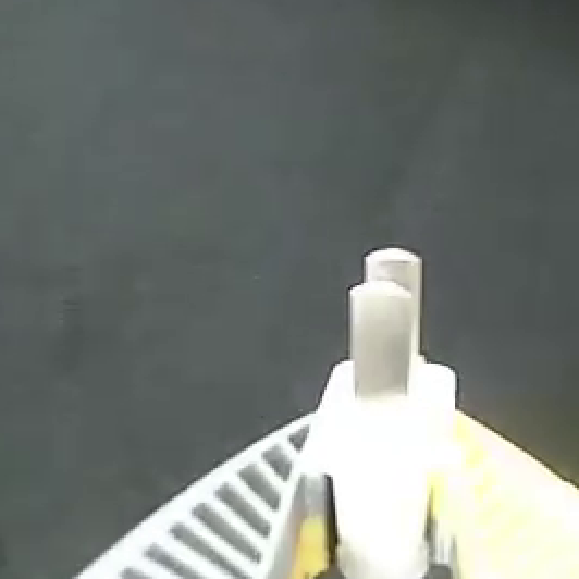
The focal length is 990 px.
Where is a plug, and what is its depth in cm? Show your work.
Location: (388, 403)
Opposite edges: (304, 468), (429, 487)
Apparent size = √((429 − 304)² + (487 − 468)²) = 126 px
True size ≈ 1.5 cm
Depth = focal length × true size ÷ apparent size = 990 × 1.5 ÷ 126 = 11.8 cm
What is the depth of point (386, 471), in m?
0.116
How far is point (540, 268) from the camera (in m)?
0.319
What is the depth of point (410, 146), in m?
0.323
